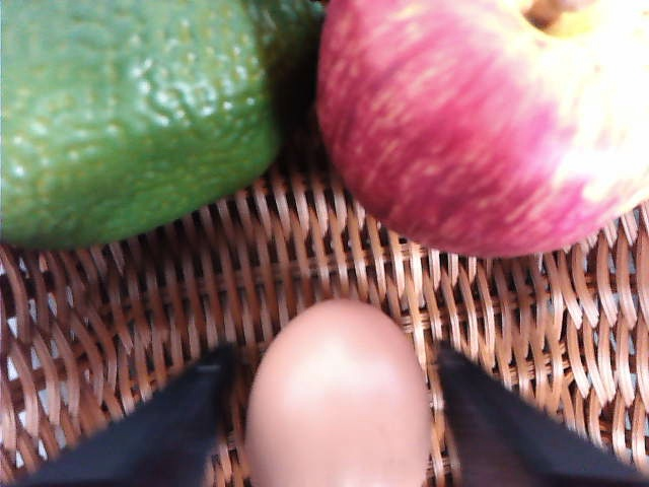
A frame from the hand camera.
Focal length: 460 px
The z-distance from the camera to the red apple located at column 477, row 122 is 60 mm.
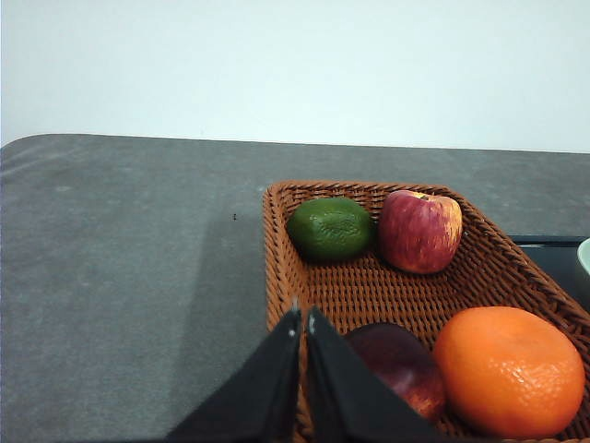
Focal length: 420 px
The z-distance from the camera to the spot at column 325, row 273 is 368 mm.
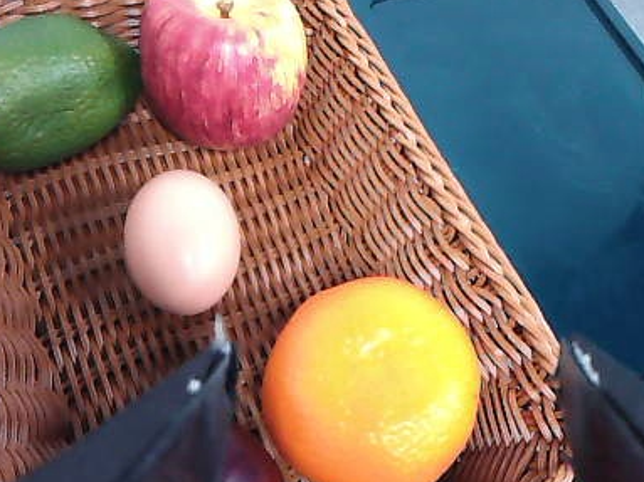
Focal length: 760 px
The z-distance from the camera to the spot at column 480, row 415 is 297 mm.
